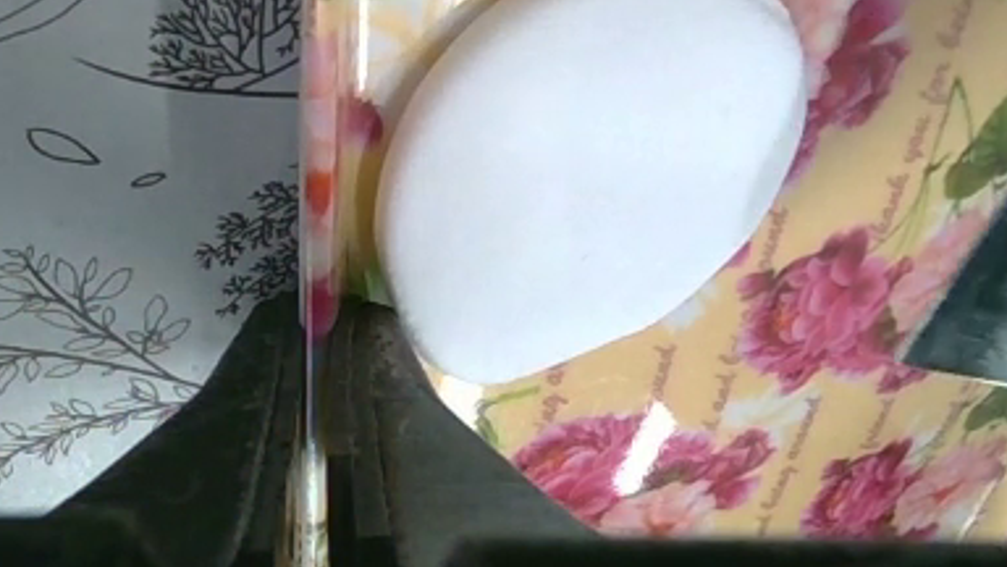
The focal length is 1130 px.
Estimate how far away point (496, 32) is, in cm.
12.8
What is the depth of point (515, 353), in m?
0.16
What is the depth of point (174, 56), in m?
0.12
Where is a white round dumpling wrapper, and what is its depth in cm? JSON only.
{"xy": [596, 135], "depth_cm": 14.0}
